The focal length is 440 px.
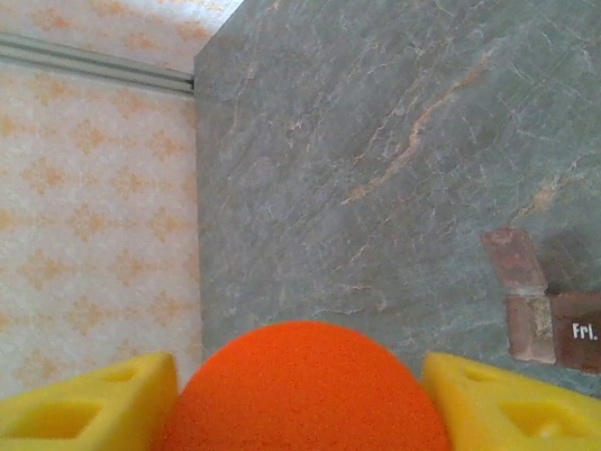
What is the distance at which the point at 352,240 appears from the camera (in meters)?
0.405

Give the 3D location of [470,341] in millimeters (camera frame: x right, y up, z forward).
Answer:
(117, -79, 304)

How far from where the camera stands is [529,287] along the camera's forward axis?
0.248 meters

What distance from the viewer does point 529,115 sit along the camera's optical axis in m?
0.271

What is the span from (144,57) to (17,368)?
0.516m

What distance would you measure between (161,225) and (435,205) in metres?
0.547

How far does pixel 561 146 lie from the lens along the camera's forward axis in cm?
25.6

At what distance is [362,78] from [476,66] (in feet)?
0.389

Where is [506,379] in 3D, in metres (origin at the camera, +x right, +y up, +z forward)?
(0.036, -0.027, 0.078)

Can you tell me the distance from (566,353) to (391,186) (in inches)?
7.05

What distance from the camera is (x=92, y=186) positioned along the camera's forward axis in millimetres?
702

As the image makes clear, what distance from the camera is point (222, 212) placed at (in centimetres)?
63.1

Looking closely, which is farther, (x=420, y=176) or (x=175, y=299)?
(x=175, y=299)

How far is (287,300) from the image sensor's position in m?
0.493

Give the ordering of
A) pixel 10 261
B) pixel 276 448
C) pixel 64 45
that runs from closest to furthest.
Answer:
pixel 276 448 → pixel 10 261 → pixel 64 45

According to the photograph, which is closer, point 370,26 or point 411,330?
point 411,330

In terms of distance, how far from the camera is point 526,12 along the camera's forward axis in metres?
0.273

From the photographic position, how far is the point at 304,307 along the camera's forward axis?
1.524 feet

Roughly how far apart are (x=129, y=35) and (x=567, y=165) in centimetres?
64.5

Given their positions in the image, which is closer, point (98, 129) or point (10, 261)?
point (10, 261)

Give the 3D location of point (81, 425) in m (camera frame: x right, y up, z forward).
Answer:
(-0.035, -0.032, 0.070)

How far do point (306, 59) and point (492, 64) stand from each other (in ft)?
0.748

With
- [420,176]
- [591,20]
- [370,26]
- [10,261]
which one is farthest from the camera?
[10,261]
